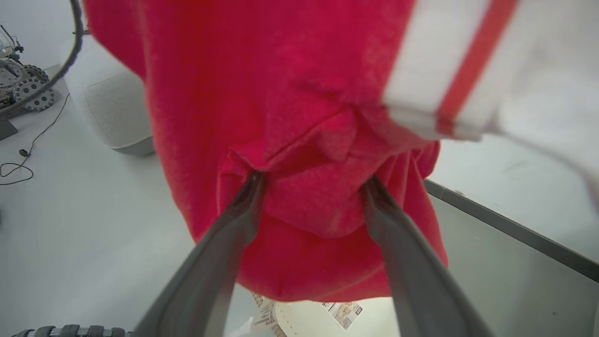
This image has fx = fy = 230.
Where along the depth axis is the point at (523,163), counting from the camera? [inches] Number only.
16.4
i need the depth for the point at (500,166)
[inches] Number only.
17.8
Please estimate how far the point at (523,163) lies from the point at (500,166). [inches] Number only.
1.6
